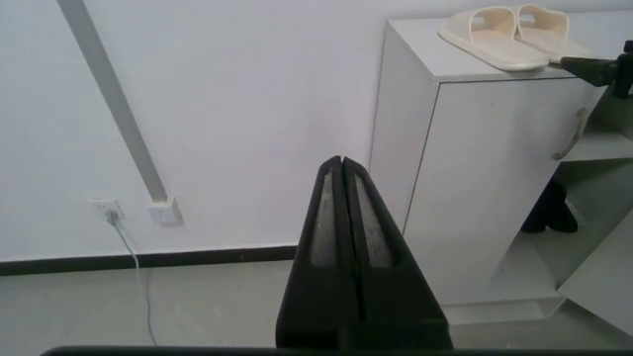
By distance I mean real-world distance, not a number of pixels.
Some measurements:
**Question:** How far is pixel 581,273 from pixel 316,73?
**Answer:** about 72 centimeters

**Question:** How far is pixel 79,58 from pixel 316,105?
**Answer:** about 44 centimeters

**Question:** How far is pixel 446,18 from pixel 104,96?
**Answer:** about 65 centimeters

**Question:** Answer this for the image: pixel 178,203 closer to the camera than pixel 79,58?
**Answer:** no

